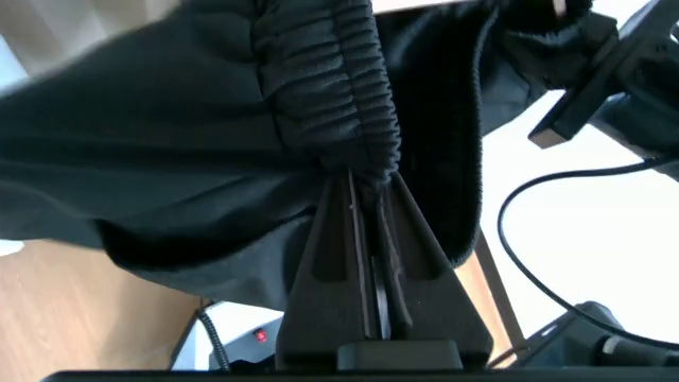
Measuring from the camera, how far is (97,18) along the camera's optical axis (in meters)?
0.821

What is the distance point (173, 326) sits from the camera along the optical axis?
3.292 ft

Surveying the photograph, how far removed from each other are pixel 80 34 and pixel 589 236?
61.71 inches

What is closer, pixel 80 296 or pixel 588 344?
pixel 588 344

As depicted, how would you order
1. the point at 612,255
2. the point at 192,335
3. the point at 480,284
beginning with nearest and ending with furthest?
the point at 192,335 → the point at 612,255 → the point at 480,284

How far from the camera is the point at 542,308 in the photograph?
1319 millimetres

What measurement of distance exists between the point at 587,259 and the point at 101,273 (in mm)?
1529

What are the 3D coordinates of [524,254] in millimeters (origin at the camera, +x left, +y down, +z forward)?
(-743, 261, 1344)

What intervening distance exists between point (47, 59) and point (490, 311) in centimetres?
173.3

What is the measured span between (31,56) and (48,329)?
0.692 m

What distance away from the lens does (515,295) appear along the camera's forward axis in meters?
1.422

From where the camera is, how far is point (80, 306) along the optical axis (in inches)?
36.66

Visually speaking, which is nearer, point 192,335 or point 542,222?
point 192,335

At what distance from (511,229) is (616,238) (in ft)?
1.169

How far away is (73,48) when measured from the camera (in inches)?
31.48

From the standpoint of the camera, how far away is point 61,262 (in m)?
0.933

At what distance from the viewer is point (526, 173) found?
1.252m

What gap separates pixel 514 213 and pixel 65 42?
1.495 m

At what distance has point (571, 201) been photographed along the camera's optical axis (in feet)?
3.744

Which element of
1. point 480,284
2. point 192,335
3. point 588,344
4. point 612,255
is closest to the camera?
point 588,344

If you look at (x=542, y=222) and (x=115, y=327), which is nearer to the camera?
(x=115, y=327)

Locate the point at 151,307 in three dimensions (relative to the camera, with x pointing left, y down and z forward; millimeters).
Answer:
(546, 349, 991)

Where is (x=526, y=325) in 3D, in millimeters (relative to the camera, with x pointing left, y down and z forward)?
(-785, 569, 1398)
